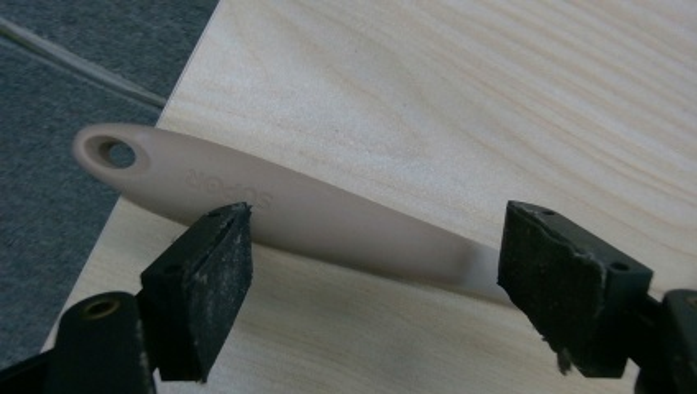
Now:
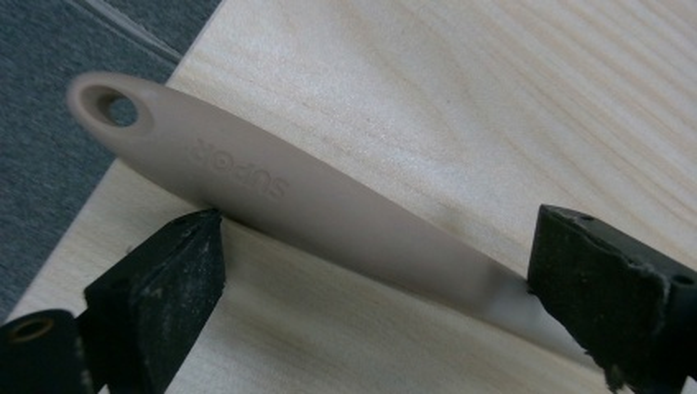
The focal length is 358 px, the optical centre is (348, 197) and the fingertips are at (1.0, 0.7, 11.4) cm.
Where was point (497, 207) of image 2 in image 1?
[463, 191]
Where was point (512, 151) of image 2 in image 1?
[468, 140]
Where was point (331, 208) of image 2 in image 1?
[314, 210]
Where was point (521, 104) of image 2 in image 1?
[470, 97]
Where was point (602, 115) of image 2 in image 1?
[542, 97]
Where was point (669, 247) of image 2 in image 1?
[622, 204]
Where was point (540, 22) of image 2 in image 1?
[474, 25]
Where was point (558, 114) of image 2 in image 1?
[503, 101]
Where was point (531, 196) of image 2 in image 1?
[492, 176]
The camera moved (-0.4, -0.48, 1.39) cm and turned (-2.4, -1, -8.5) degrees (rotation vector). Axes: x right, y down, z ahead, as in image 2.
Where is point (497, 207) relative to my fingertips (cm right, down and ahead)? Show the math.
In image 1: (463, 191)
Lens distortion: small
Without the rotation = (463, 191) rotated by (2.4, 1, 8.5) degrees = (471, 194)
Shift in x = 471 - 497 = -26 px
Pixels from centre = 471 - 348 = 123 px
Depth = (focal length * move right - pixels from centre * move ahead) / shift = (358 * (-0.4) - 123 * 1.39) / (-26) = (-143.2 - 170.97) / (-26) = -314.17 / (-26) = 12.1 cm
Right of the camera = (x - centre x) * depth / focal length = (497 - 348) * 12.1 / 358 = 5.0 cm
Down from the camera = (y - centre y) * depth / focal length = (207 - 197) * 12.1 / 358 = 0.3 cm
From the fingertips = (right, down, depth) - fingertips = (5.0, 0.3, 12.1) - (1.0, 0.7, 11.4) = (4.0, -0.4, 0.7) cm
Between the fingers? maybe
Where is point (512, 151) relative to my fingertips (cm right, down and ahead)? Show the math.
In image 1: (468, 140)
Lens distortion: small
Without the rotation = (468, 140) rotated by (2.4, 1, 8.5) degrees = (484, 143)
Shift in x = 484 - 512 = -28 px
Pixels from centre = 484 - 348 = 136 px
Depth = (focal length * move right - pixels from centre * move ahead) / shift = (358 * (-0.4) - 136 * 1.39) / (-28) = (-143.2 - 189.04) / (-28) = -332.24 / (-28) = 11.9 cm
Right of the camera = (x - centre x) * depth / focal length = (512 - 348) * 11.9 / 358 = 5.5 cm
Down from the camera = (y - centre y) * depth / focal length = (151 - 197) * 11.9 / 358 = -1.5 cm
From the fingertips = (right, down, depth) - fingertips = (5.5, -1.5, 11.9) - (1.0, 0.7, 11.4) = (4.5, -2.2, 0.5) cm
Between the fingers? no
